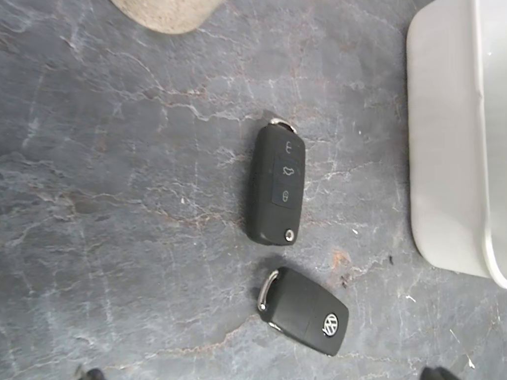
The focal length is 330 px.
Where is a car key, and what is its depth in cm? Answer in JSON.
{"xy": [299, 308], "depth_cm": 18.9}
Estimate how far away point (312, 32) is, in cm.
23.2
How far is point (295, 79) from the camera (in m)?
0.219
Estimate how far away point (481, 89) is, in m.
0.235
